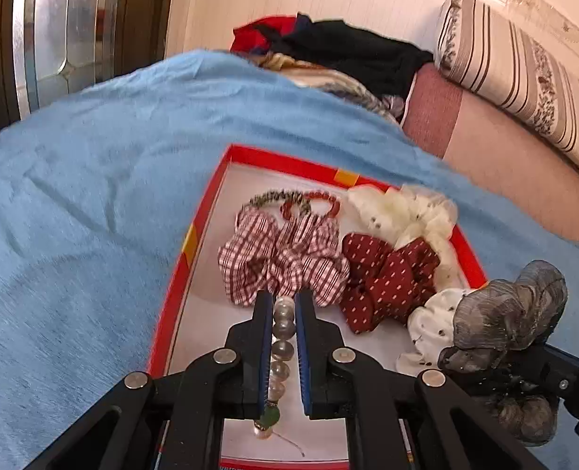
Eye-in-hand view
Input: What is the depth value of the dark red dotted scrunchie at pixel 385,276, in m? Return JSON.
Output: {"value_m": 0.186}
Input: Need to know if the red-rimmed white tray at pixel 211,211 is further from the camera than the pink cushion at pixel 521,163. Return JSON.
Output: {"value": false}
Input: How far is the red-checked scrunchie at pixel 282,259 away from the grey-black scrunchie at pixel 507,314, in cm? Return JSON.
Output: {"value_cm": 13.4}
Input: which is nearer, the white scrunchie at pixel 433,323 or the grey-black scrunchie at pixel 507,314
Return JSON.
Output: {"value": "grey-black scrunchie"}
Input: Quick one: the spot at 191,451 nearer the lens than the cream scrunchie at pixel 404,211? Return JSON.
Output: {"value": true}
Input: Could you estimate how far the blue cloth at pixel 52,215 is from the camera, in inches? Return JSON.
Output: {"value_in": 7.2}
